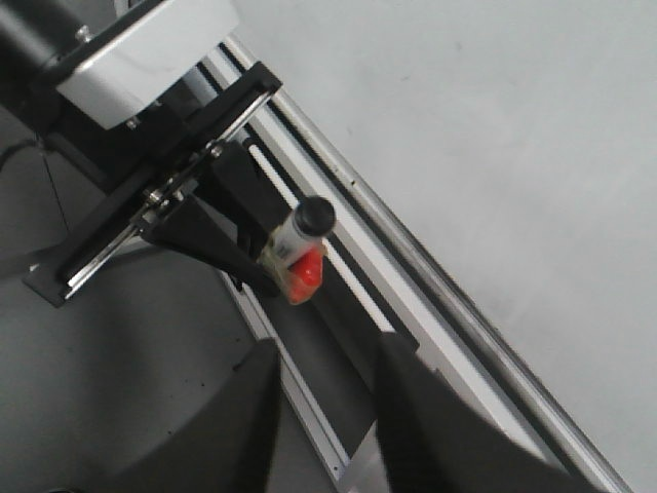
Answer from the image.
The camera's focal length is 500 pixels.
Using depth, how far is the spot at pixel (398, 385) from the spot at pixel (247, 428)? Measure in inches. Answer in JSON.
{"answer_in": 1}

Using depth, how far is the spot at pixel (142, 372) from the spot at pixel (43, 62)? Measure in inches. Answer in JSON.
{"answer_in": 40}

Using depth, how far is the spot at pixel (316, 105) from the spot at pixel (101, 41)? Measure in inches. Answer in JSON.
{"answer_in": 10}

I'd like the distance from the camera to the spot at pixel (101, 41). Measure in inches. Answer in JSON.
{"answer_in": 6}

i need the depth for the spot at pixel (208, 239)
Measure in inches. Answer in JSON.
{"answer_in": 9}

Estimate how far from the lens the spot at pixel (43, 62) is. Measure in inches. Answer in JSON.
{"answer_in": 8}

